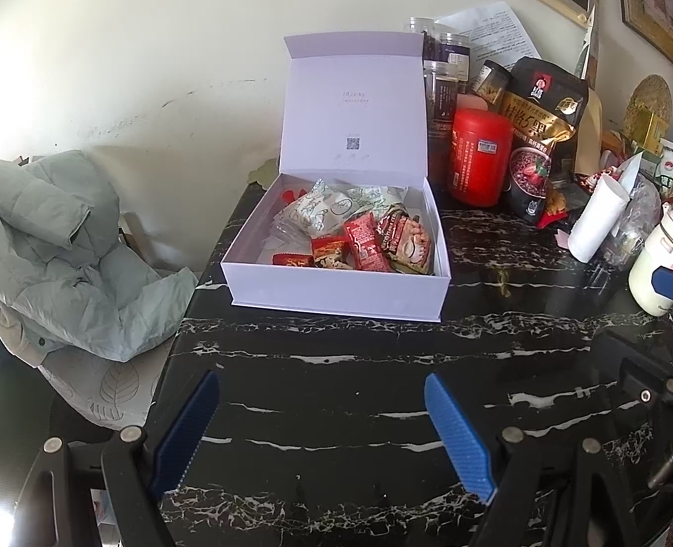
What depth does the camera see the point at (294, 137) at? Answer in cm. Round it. 44 centimeters
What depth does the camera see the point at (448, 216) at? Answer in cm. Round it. 45 centimeters
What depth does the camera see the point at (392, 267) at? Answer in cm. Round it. 35 centimeters
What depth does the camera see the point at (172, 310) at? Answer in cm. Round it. 64 centimeters
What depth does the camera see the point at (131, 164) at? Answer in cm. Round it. 64 centimeters
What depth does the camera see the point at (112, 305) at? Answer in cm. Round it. 60 centimeters
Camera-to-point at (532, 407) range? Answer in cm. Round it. 22 centimeters
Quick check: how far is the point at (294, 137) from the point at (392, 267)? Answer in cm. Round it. 26 centimeters
